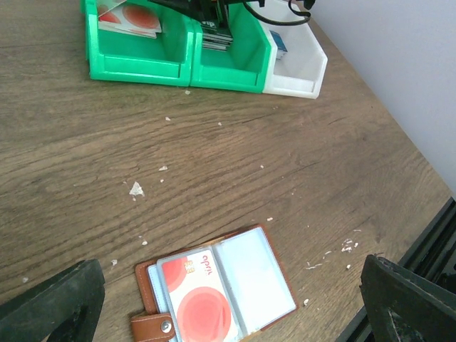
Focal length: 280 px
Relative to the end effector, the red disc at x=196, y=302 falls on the left.
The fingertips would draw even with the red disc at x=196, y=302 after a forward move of 11.5 centimetres.
